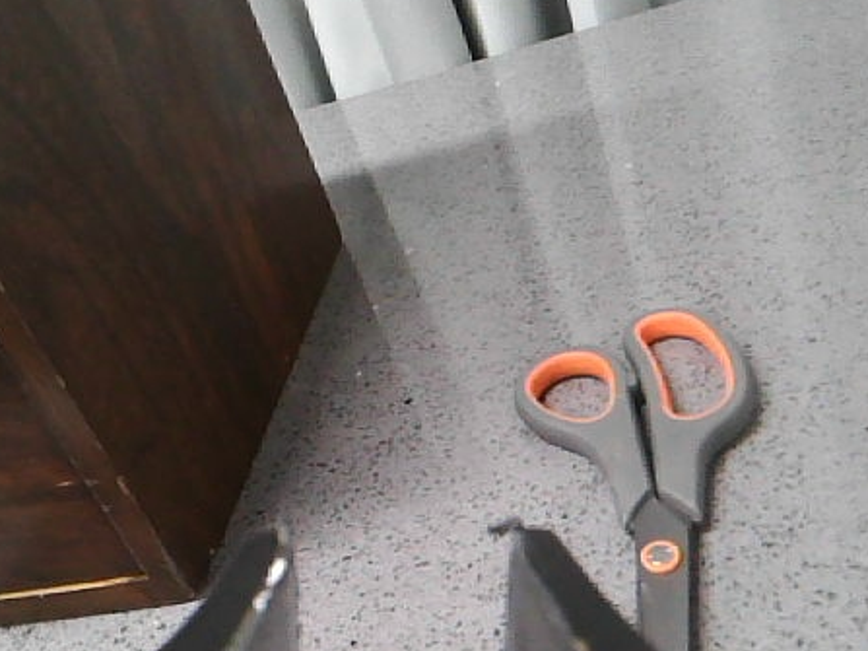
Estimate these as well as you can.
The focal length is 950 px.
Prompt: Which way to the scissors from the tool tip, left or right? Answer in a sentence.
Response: Relative to the end effector, the scissors falls on the right.

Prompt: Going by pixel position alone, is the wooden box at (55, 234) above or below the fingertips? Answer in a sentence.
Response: The wooden box at (55, 234) appears above the fingertips in the picture.

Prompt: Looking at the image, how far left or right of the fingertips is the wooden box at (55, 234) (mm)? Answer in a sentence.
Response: Centering the tool tip on the wooden box calls for a sideways translation of 100 millimetres left.

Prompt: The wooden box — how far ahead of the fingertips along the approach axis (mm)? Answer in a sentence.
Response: To be level with the wooden box, the gripper must still advance 176 millimetres.

